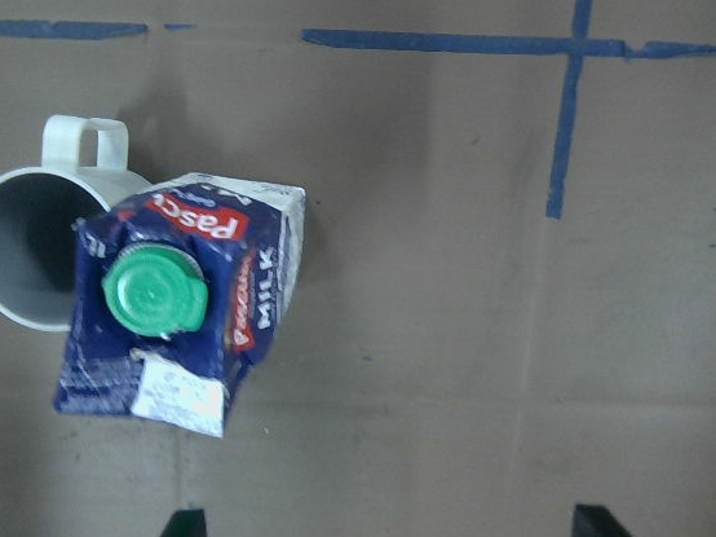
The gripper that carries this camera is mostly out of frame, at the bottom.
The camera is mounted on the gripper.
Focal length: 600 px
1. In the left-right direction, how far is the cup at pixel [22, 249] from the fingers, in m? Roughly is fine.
left by 0.19 m
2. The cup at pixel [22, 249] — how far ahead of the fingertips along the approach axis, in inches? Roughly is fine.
around 7 in
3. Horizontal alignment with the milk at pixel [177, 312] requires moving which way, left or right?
left
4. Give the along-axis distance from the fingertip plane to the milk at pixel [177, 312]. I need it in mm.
around 59 mm
